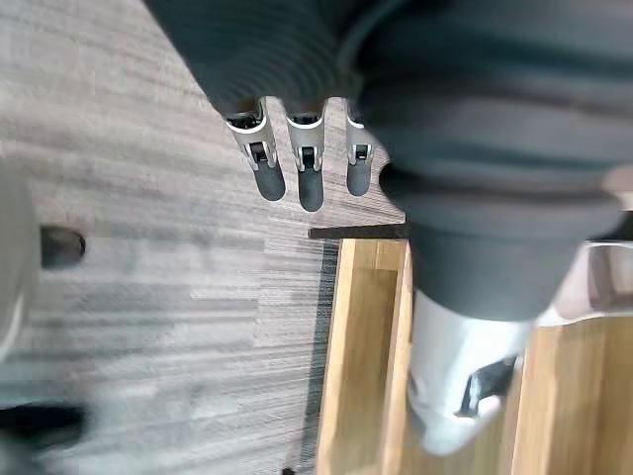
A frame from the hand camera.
Estimate the distance between the camera and the spot at <613, 260>. Report lengths in centimetres. Leave out the unit. 27.3
How far from the camera would you say the spot at <203, 297> is, in centimetres? Leave out the unit. 53.6
Any idea how far the spot at <117, 362> is from the spot at <166, 185>, in centimetres? Leave out the unit. 29.6
